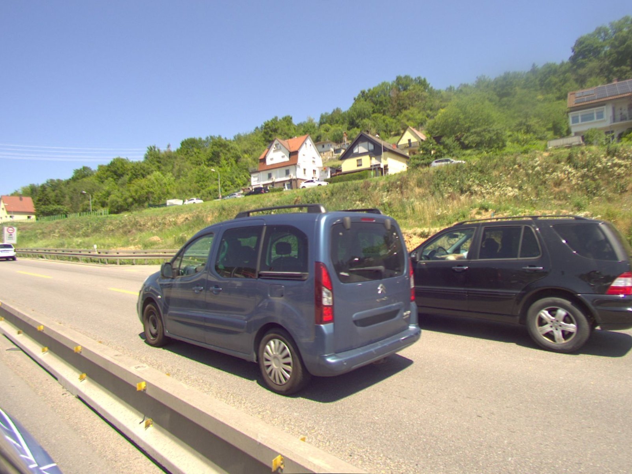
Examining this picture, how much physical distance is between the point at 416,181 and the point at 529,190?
959 centimetres

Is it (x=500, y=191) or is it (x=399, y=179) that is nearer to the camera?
(x=500, y=191)

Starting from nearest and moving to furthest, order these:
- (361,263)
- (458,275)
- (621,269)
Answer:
(458,275), (361,263), (621,269)

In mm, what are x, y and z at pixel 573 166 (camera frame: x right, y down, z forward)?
(19279, -5149, 28825)

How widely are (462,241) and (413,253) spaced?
35cm

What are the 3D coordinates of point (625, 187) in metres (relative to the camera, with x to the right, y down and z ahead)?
(20.57, -3.18, 25.41)

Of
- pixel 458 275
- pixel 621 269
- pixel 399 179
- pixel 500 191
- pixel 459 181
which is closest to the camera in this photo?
pixel 458 275

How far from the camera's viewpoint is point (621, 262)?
15.0ft

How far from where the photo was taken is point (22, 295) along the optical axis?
11.7 meters

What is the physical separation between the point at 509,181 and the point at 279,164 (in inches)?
2148

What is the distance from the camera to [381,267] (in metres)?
3.07

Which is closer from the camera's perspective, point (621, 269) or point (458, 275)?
point (458, 275)

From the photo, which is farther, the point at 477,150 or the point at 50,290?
the point at 477,150

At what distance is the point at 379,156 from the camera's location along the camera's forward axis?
2614 inches

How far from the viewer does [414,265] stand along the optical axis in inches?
111

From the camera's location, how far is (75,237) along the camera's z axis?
6985 centimetres

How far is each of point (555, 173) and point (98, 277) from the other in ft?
97.8

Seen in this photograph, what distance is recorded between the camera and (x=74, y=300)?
34.2 ft

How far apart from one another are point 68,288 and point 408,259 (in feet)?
45.4

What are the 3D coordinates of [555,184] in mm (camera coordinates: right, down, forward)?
(17439, -3704, 28024)

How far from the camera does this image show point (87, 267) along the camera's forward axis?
24443 mm

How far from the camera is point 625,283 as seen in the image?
451 cm

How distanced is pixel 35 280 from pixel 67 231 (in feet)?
227
